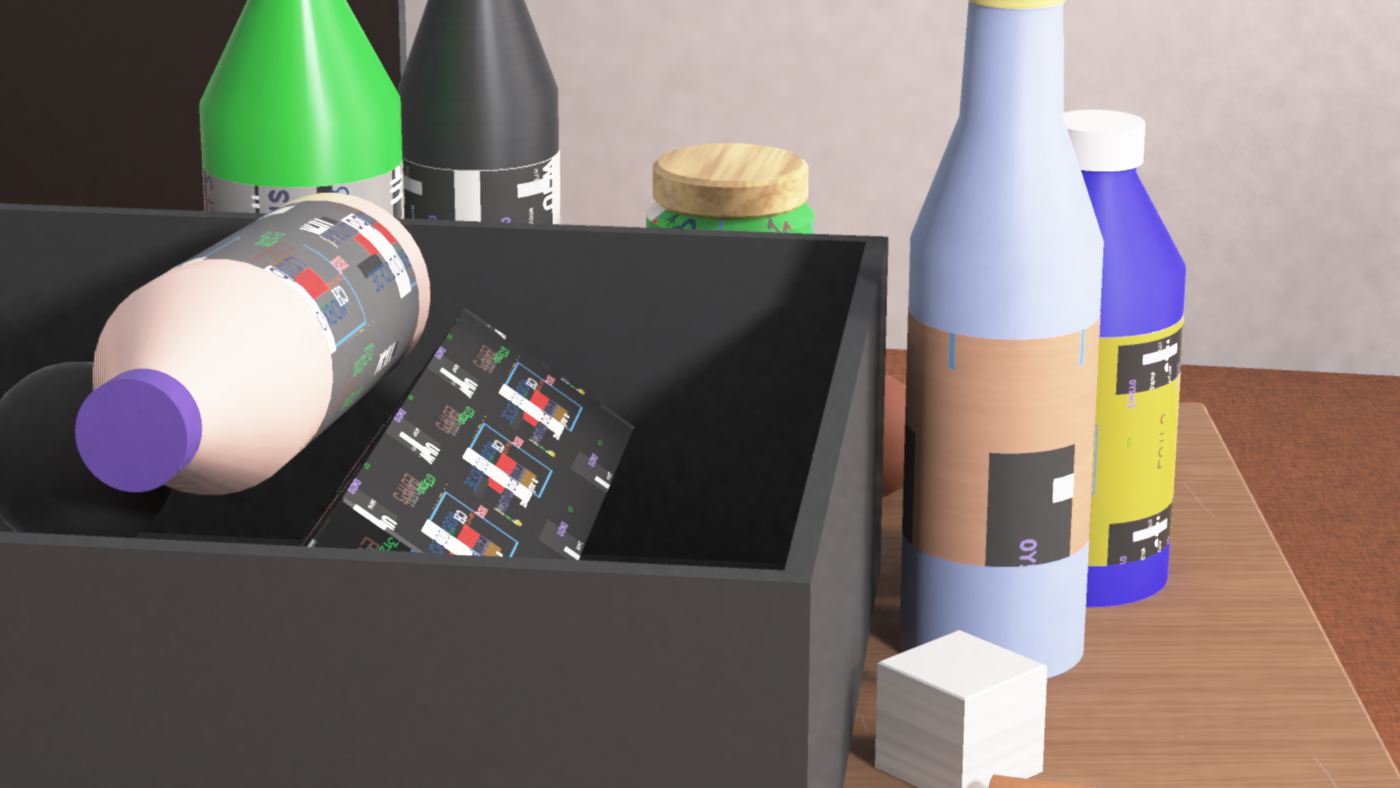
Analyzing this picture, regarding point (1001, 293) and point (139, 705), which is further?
point (1001, 293)

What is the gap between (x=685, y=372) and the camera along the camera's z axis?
1026 mm

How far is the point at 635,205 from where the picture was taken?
4050 mm

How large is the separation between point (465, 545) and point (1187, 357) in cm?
325.3

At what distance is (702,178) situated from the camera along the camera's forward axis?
1.10 meters

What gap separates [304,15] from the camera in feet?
3.38

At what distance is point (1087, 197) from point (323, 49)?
0.27 m

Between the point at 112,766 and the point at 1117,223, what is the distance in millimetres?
389

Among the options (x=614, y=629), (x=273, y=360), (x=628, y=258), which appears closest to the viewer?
(x=614, y=629)

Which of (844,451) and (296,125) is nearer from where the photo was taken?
(844,451)

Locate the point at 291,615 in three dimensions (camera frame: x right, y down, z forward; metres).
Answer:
(-0.101, 0.055, 0.748)

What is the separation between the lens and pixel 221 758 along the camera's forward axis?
30.04 inches

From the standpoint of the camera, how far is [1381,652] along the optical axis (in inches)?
122.99

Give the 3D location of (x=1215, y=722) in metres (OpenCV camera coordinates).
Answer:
(0.159, 0.101, 0.933)

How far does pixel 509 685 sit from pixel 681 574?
0.05m

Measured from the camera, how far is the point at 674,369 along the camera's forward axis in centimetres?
102.6

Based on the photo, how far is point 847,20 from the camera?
12.865 ft
